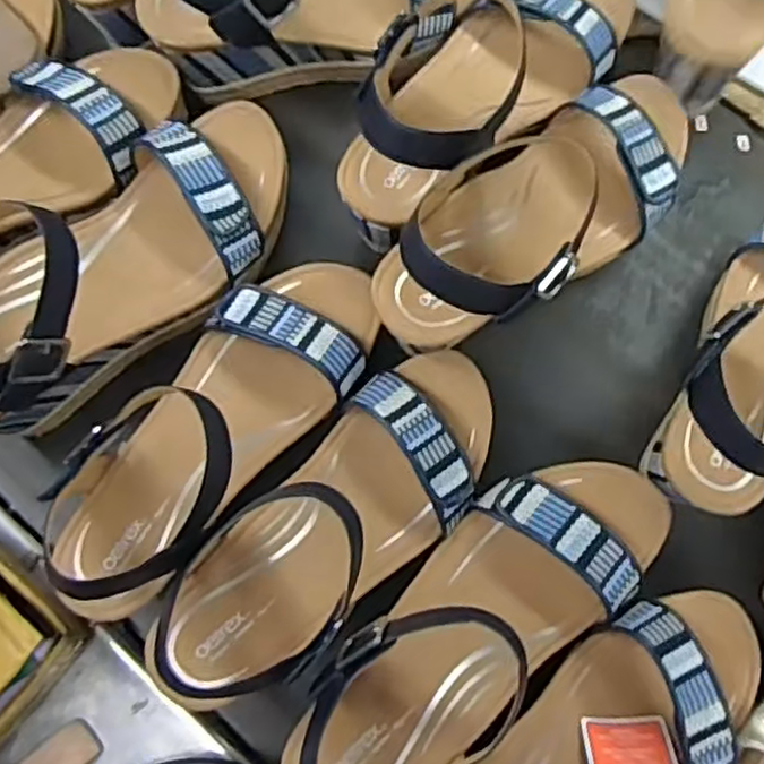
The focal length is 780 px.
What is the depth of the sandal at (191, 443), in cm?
42.4
